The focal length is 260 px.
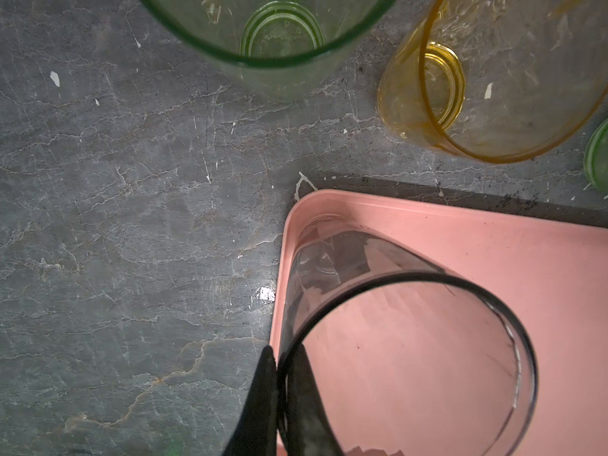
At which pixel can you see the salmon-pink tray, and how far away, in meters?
[552,276], 0.243 meters

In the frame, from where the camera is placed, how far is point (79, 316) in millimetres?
232

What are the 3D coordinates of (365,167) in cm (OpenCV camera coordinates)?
(4.9, -4.6, 21.0)

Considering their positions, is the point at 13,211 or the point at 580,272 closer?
the point at 13,211

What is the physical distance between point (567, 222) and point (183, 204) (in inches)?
12.34

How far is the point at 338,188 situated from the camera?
8.43 inches

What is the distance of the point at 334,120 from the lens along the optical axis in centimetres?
19.9

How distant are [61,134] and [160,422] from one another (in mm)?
278

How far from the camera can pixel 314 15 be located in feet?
0.586

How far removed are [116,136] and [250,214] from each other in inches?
4.81

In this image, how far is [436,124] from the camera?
0.380ft

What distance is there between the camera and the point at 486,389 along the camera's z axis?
0.343 feet

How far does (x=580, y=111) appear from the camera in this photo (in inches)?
4.74

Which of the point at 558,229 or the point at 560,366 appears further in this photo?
the point at 560,366

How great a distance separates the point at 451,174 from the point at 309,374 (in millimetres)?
197

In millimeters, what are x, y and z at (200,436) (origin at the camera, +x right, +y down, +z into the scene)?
(-112, 209, 277)

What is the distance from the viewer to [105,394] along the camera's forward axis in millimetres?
257

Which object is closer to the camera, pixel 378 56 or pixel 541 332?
pixel 378 56
